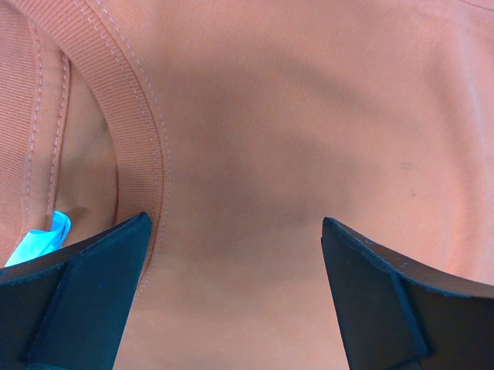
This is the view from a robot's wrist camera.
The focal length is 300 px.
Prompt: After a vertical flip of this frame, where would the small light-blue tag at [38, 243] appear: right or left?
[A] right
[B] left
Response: B

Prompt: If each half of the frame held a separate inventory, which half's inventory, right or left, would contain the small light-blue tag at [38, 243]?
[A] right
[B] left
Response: B

